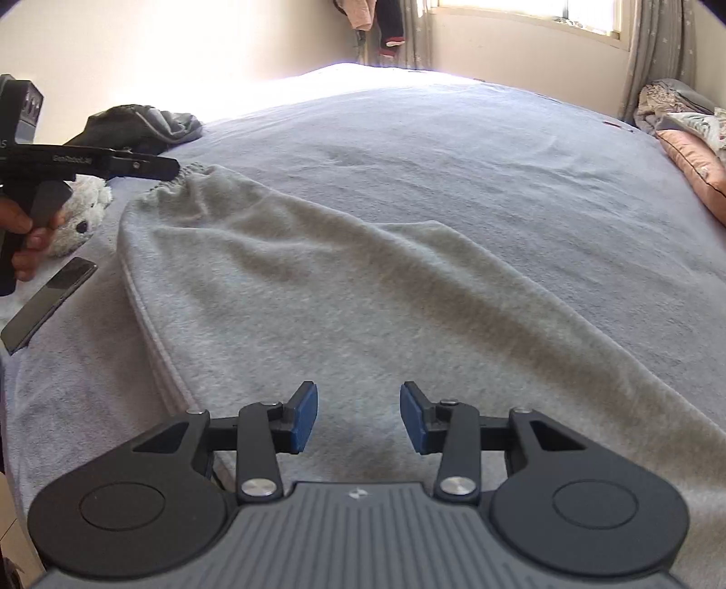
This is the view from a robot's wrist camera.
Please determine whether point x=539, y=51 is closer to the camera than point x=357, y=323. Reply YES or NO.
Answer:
NO.
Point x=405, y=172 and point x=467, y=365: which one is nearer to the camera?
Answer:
Point x=467, y=365.
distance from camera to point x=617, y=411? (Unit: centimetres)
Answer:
15.4 centimetres.
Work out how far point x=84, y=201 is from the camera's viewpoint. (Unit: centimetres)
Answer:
36.8 centimetres.
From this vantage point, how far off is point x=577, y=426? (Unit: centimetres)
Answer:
15.6 centimetres.
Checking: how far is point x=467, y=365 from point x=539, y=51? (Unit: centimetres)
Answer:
252.6 centimetres.
